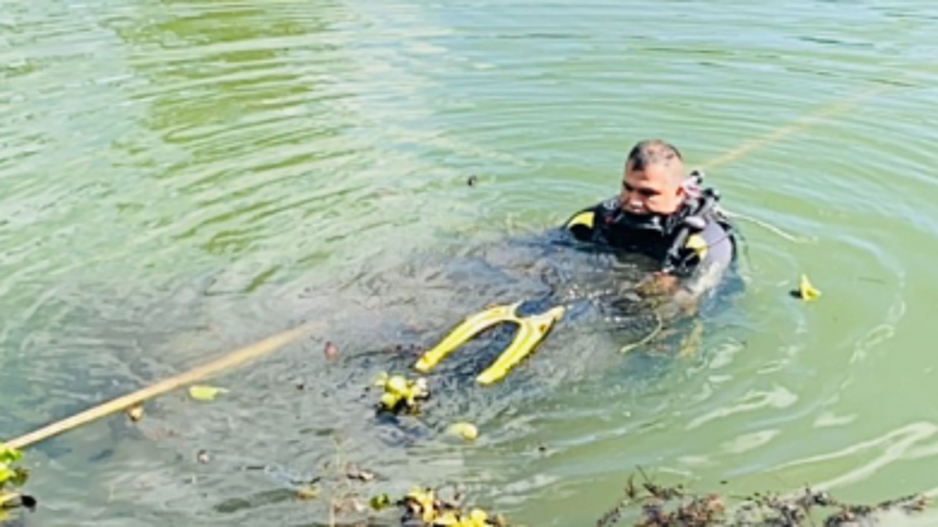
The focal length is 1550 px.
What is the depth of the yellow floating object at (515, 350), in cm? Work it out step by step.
Edges: (552, 307), (484, 385)
Actual size ≈ 21.1 cm
Size in pixels = sqrt((552 - 484)^2 + (385 - 307)^2) = 103 px
Distance from the camera = focal length * actual size / size in pixels = 1550 * 21.1 / 103 = 317.5 cm
